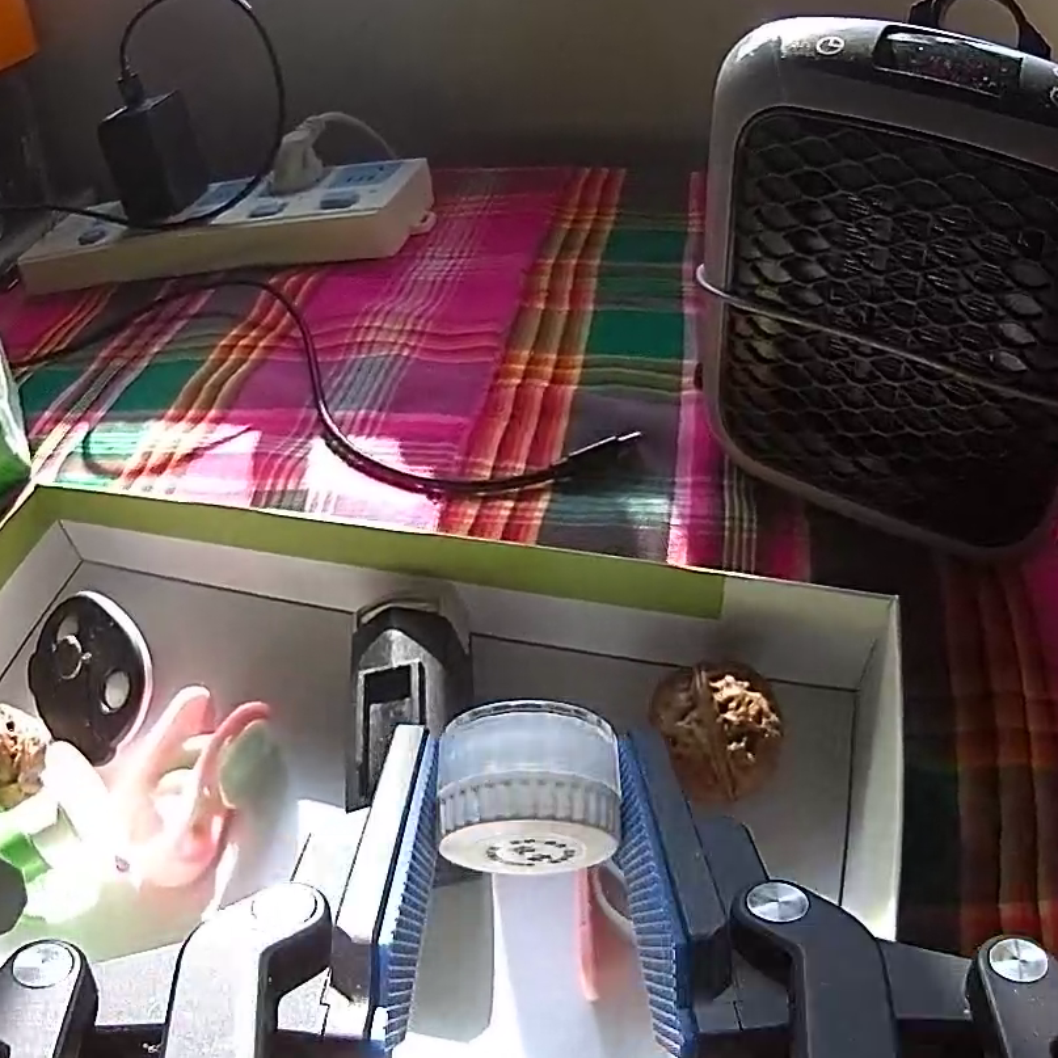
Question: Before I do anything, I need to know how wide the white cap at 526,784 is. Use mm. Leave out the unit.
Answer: 25

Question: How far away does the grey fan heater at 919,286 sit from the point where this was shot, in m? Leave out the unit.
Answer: 0.157

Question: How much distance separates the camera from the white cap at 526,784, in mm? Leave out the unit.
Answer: 104

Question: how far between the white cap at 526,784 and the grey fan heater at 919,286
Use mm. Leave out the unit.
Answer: 137

